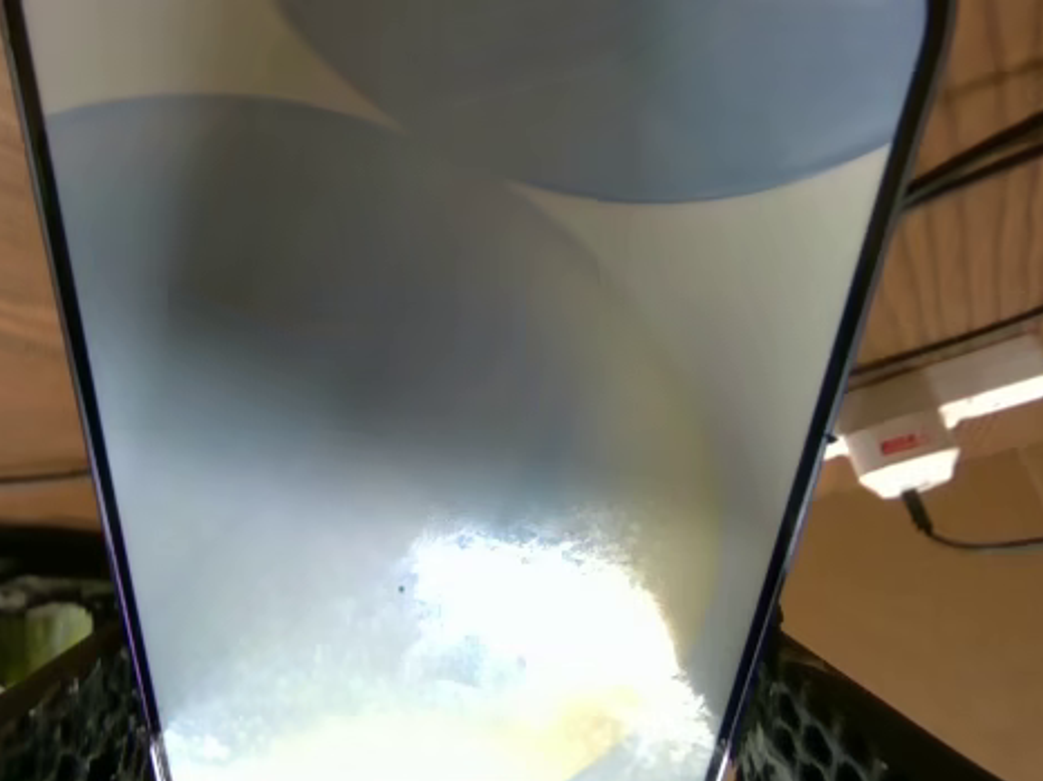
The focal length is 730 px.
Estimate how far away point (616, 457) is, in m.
0.072
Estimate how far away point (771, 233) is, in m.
0.063
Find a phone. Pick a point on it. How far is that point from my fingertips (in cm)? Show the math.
Where the fingertips would meet: pixel (449, 661), depth ≈ 9.5 cm
Phone: pixel (466, 236), depth ≈ 6.3 cm
Forward = object depth - fingertip depth = 6.3 - 9.5 = -3.2 cm
Right of the fingertips ≈ 0.2 cm
Down from the fingertips ≈ -4.8 cm
Straight-line distance = √(forward² + right² + down²) = √((-3.2)² + 0.2² + (-4.8)²) = 5.8 cm
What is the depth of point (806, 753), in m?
0.076
